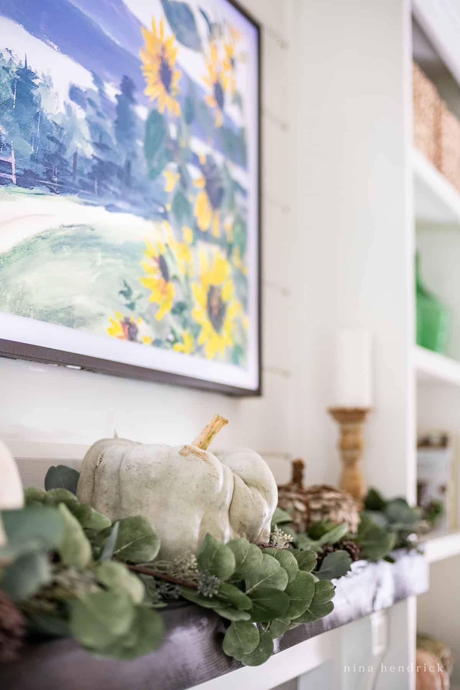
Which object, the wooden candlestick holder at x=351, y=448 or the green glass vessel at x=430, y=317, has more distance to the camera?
the green glass vessel
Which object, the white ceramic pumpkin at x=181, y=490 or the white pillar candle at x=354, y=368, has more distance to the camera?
the white pillar candle
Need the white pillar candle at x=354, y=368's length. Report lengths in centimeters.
My estimate is 14 cm.
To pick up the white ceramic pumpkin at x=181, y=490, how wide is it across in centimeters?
Best guess: 25 cm.
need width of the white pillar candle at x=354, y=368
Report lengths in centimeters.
7 cm, roughly.
